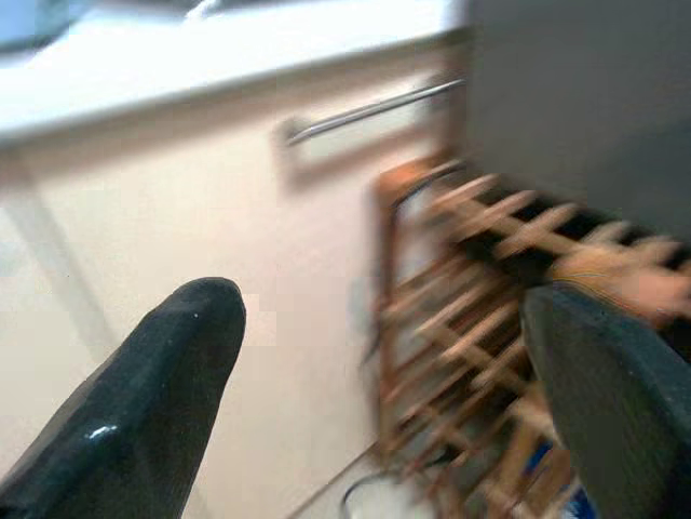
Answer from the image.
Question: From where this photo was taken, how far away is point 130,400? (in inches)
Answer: approximately 2.3 inches

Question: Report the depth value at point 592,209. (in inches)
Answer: approximately 15.1 inches

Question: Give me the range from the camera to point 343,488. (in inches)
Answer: approximately 29.5 inches

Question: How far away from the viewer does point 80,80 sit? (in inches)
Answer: approximately 9.5 inches

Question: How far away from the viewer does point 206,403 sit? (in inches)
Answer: approximately 3.1 inches

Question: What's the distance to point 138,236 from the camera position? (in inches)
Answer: approximately 12.1 inches

